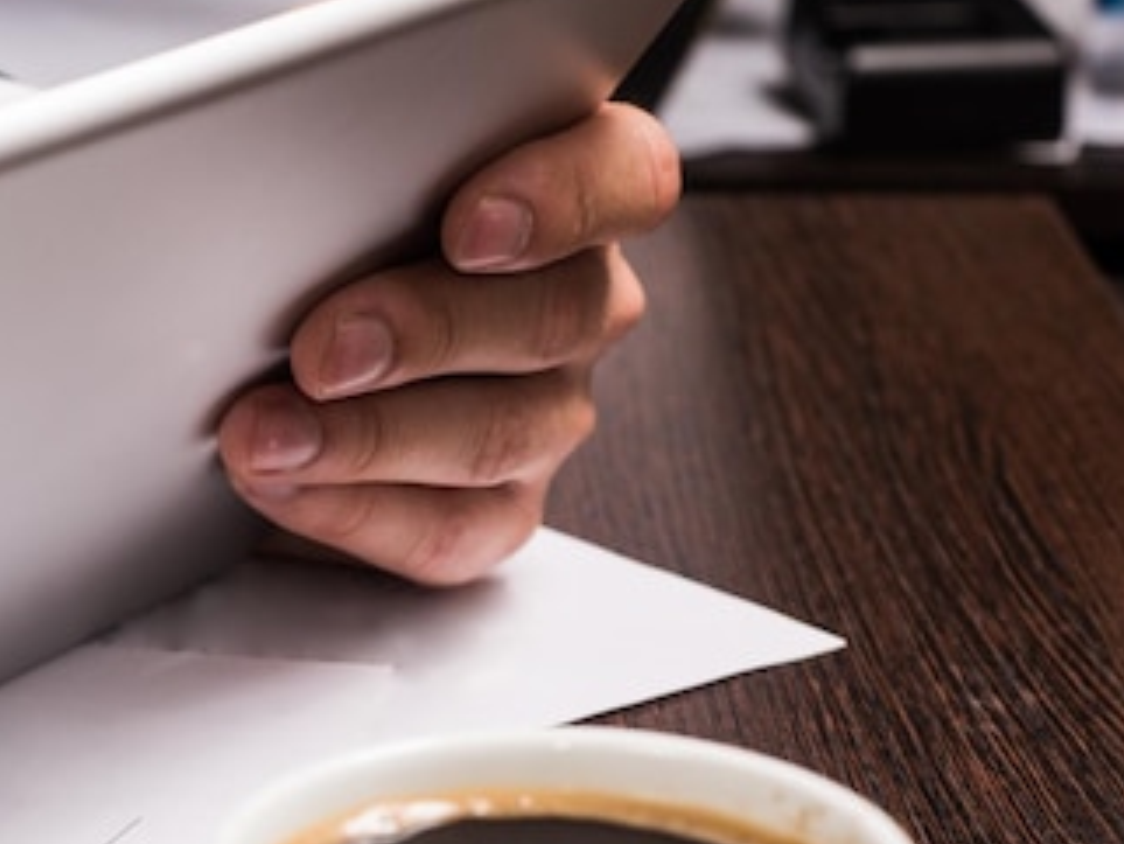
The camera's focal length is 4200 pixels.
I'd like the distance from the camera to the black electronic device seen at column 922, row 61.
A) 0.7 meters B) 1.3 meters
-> B
